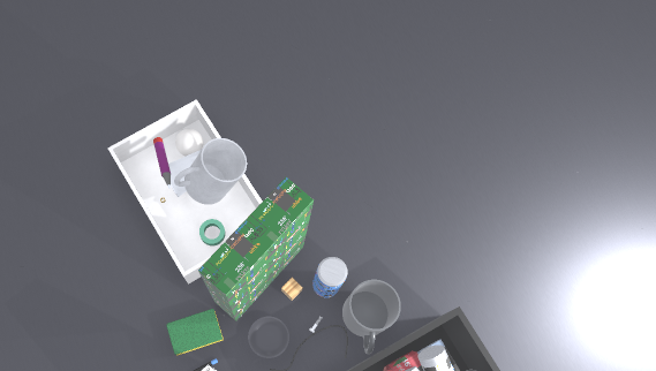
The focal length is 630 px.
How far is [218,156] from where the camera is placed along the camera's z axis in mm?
1194

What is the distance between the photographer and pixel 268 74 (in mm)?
1374

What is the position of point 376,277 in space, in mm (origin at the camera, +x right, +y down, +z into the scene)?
(94, 181, 1249)

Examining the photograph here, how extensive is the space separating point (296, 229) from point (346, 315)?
231 mm

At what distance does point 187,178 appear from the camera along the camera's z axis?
1.175 metres

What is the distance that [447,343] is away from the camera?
1.216 m

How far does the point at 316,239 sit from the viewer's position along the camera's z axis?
1.263 metres

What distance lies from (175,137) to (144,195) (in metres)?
0.139

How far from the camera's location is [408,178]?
1324 millimetres

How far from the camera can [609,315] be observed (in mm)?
1267

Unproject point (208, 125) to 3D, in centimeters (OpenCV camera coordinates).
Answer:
(-23.9, -12.0, 124.8)

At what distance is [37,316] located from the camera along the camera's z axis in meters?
1.161

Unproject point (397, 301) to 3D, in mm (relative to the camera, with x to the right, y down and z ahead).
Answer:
(122, 207, 1133)

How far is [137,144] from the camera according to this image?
4.110ft
